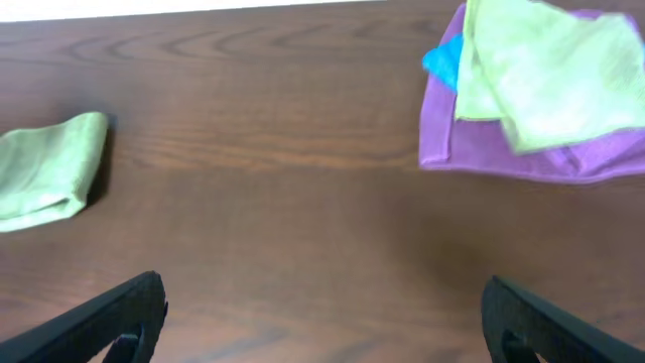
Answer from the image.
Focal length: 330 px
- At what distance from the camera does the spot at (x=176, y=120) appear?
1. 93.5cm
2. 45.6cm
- 2
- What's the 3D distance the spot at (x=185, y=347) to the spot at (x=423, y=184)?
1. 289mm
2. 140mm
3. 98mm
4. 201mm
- 1
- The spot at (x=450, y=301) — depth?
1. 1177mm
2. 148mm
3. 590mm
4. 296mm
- 4
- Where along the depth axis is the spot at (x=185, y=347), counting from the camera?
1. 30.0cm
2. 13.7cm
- 1
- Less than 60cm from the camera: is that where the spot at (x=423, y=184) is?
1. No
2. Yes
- 2
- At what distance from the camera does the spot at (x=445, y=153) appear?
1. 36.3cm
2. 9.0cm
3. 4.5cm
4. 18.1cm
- 1
